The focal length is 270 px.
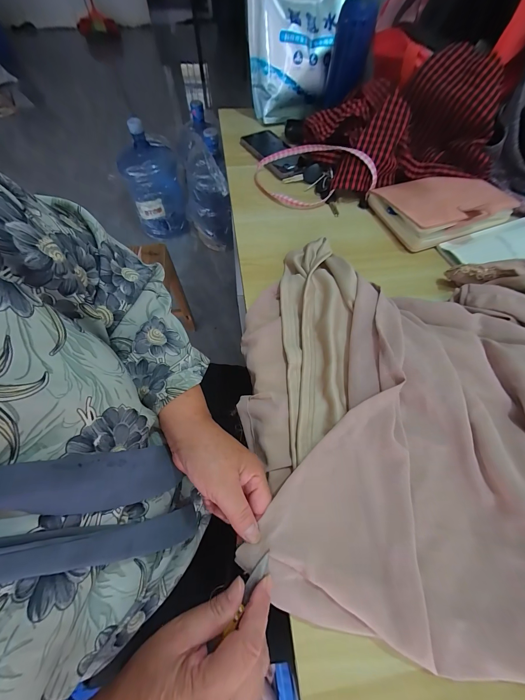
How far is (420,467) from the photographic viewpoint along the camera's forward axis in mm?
291

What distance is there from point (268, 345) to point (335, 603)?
258mm

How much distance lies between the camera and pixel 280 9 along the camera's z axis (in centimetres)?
51.6

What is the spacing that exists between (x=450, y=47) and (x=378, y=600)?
2.578ft

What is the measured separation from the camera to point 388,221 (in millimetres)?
477

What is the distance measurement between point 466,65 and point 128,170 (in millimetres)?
1167

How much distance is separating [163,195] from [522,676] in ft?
5.12

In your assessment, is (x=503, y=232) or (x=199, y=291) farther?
(x=199, y=291)

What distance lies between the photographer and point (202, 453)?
0.764 ft

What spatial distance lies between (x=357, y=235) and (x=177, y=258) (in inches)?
47.90

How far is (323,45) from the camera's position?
54.4 cm

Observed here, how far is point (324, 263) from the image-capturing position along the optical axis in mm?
399

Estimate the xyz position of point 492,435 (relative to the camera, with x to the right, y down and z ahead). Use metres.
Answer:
(0.245, 0.091, 0.287)

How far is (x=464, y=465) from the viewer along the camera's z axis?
11.25 inches

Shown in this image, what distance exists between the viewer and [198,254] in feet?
4.78

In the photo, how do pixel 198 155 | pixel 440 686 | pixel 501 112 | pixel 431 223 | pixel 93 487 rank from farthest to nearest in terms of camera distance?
pixel 198 155 → pixel 501 112 → pixel 431 223 → pixel 440 686 → pixel 93 487

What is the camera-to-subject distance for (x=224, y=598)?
8.32 inches

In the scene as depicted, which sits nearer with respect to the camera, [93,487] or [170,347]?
[93,487]

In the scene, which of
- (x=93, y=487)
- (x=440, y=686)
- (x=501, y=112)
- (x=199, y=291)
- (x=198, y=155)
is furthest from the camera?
(x=199, y=291)

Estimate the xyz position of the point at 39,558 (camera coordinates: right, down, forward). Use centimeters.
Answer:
(-12.3, 11.5, 14.8)

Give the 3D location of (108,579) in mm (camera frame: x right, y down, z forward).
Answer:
(-116, 173, 203)

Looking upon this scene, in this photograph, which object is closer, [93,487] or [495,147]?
[93,487]

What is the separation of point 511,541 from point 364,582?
14.6 cm
